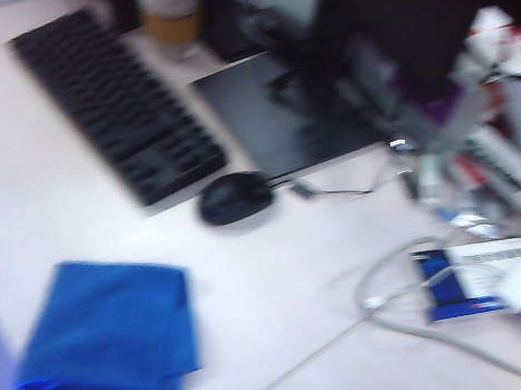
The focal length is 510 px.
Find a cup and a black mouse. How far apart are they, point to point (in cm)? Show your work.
Cup: at (169, 2), depth ≈ 73.6 cm
Black mouse: at (231, 197), depth ≈ 65.4 cm
Difference across the image ≈ 30.3 cm
Depth difference = 73.6 - 65.4 = 8.2 cm
Straight-line distance = √(difference across the image² + depth difference²) = √(30.3² + 8.2²) = 31.4 cm
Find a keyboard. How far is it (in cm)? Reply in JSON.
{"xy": [115, 102], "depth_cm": 70.9}
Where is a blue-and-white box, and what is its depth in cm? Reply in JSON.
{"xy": [483, 276], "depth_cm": 65.7}
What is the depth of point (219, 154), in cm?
68.7
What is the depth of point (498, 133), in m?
0.759
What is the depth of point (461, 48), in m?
0.426
